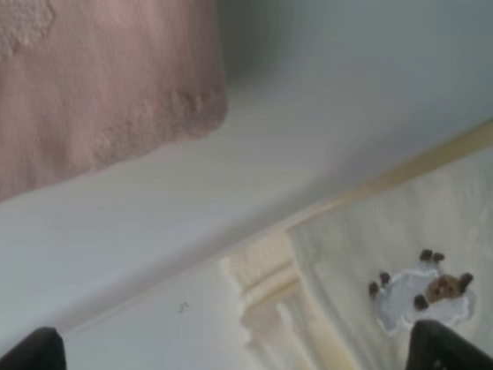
Is the robot's tool lined up with the pink towel at pixel <49, 92>, allowing 0.034 m of error?
=> No
How far forward of the tool tip is the pink towel at pixel <49, 92>, along the tool axis?
=> I'd say 0.030 m.
